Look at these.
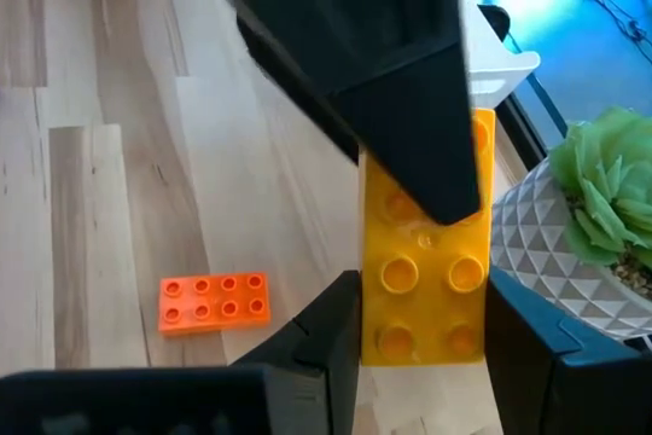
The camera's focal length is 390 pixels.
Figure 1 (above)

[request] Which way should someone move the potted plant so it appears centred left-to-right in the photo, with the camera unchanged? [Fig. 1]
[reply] left
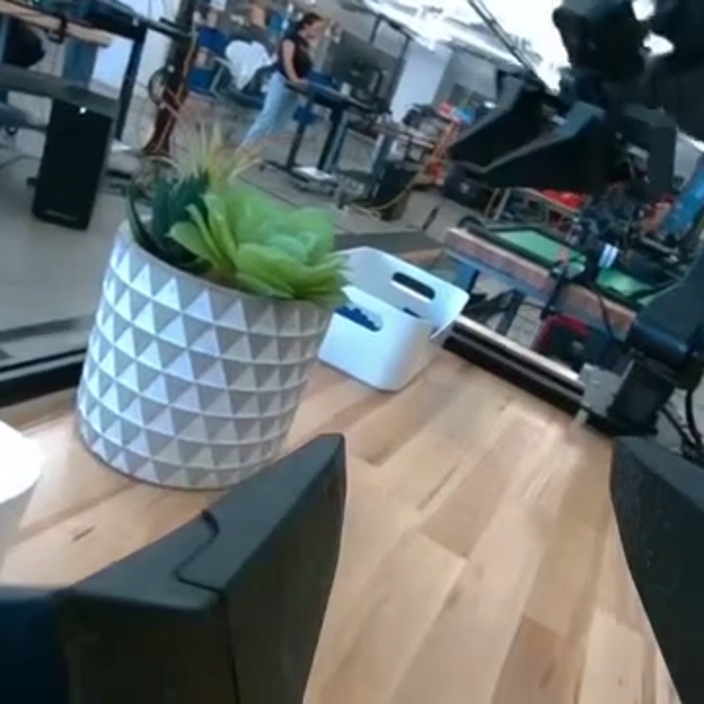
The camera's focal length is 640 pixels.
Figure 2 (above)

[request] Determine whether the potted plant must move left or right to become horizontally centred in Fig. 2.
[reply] right
